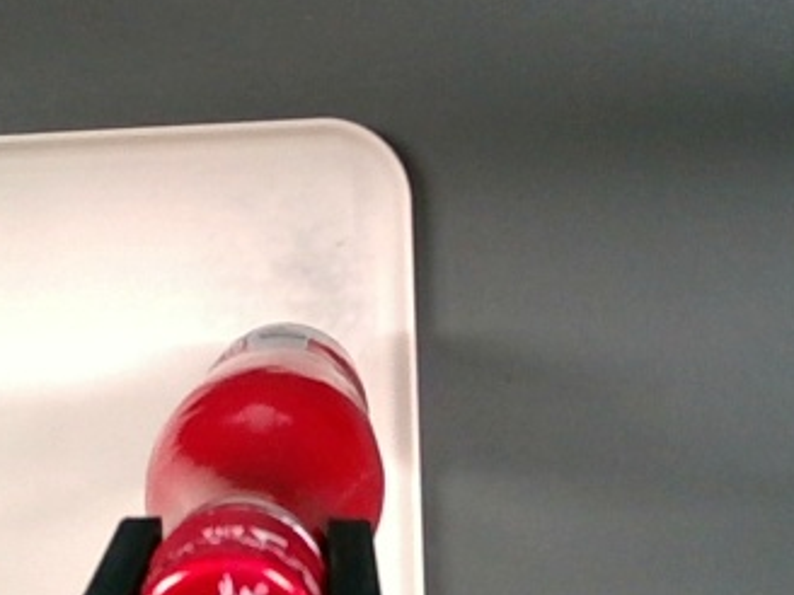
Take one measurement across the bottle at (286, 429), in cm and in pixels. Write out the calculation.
Physical size ≈ 4.0 cm
Endpoints: (169, 424), (374, 434)
Size in pixels = √((374 - 169)² + (434 - 424)²) = 205 px
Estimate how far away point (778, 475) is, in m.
0.368
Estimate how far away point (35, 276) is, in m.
0.399
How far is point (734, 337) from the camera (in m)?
0.369
